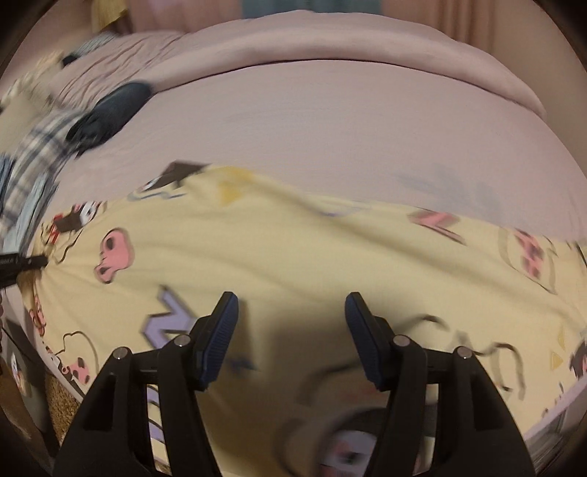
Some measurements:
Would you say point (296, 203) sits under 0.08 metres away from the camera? No
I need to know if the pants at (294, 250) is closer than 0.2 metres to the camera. Yes
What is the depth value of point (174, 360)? I'd say 0.060 metres.
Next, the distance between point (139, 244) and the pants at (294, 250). Looks like 0.129 metres.
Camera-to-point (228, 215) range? Roughly 0.154 metres.
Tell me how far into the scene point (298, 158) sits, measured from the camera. Estimated at 0.180 metres.
